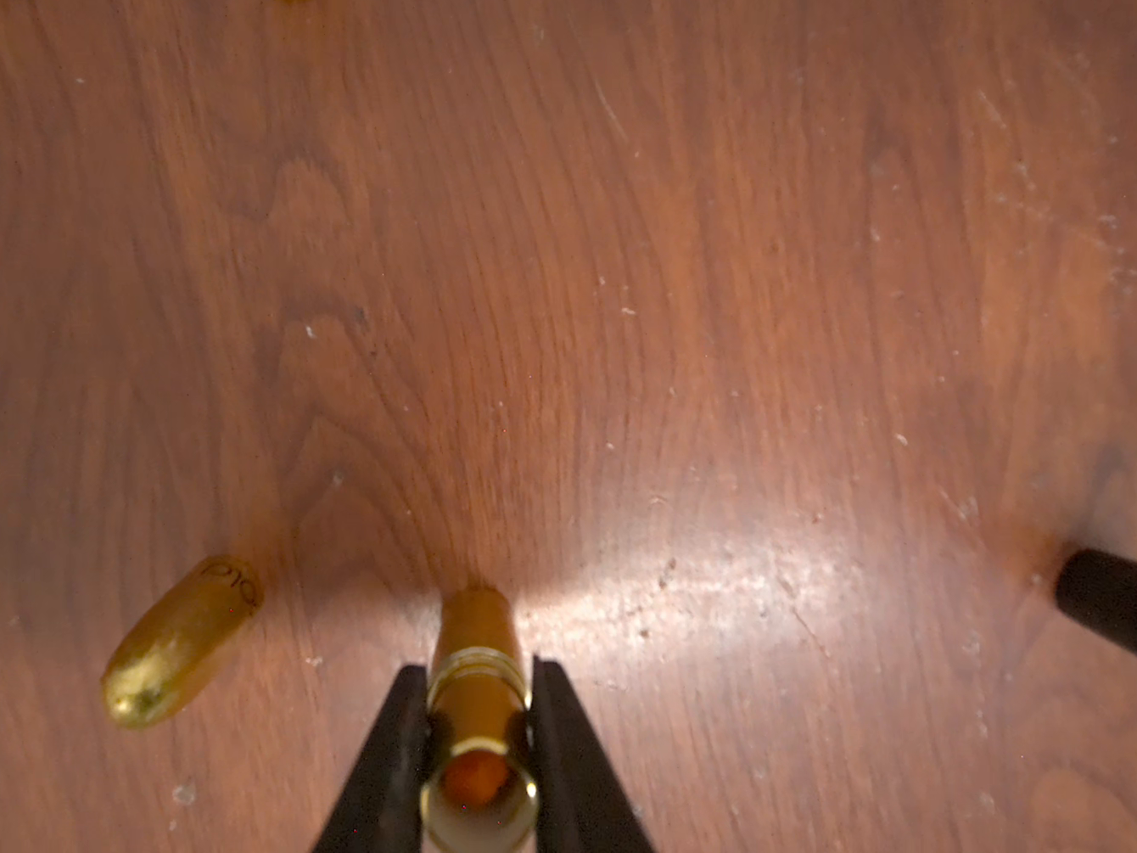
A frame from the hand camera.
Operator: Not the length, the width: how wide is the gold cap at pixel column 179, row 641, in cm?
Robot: 1.7 centimeters.
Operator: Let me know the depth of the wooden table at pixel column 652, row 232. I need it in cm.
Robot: 13.3 centimeters.
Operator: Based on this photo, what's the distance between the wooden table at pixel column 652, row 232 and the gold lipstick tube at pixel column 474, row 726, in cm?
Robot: 10.1 centimeters.
